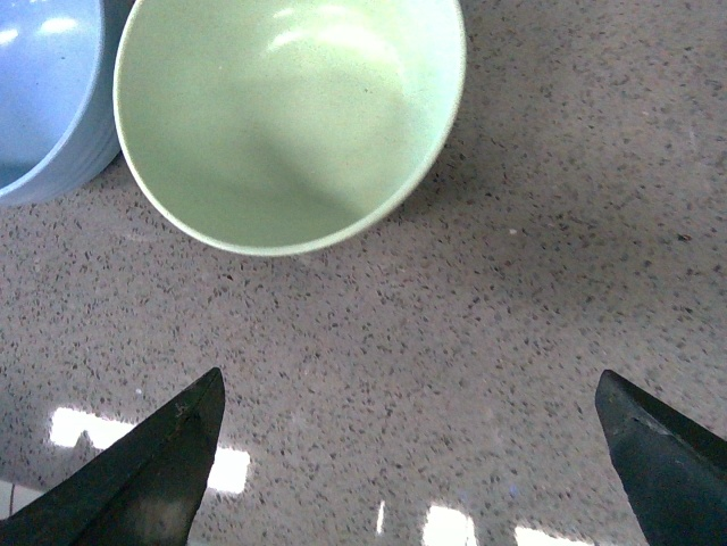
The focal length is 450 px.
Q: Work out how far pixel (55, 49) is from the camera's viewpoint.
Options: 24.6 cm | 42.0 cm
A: 24.6 cm
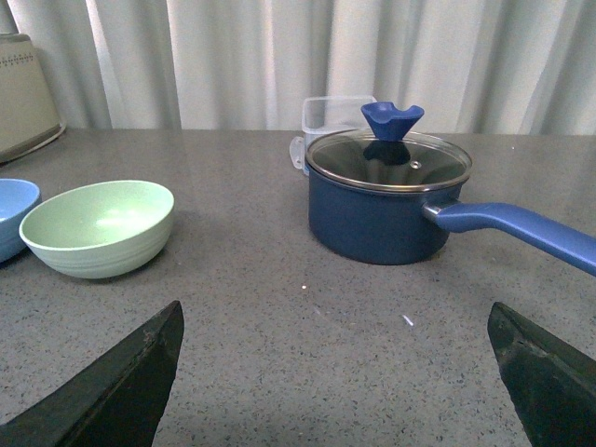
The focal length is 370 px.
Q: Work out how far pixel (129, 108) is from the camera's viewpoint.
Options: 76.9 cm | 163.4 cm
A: 76.9 cm
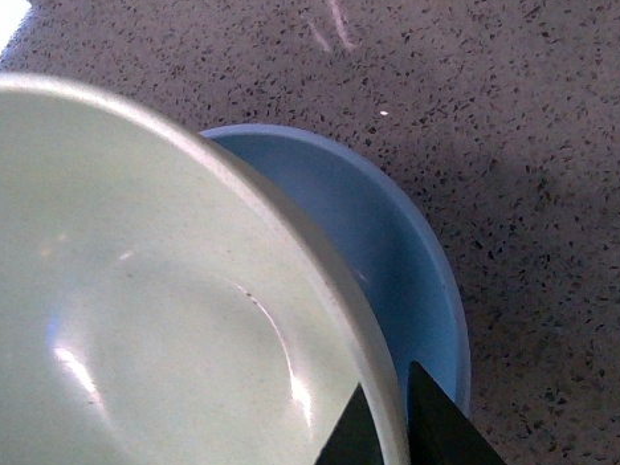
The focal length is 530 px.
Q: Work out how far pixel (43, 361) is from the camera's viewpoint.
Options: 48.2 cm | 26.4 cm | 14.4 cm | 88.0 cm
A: 14.4 cm
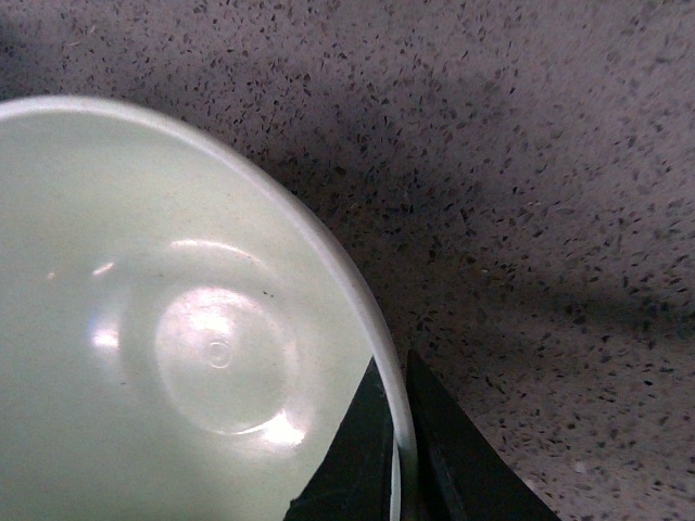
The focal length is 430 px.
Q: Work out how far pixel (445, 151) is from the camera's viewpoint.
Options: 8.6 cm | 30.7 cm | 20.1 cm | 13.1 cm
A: 13.1 cm
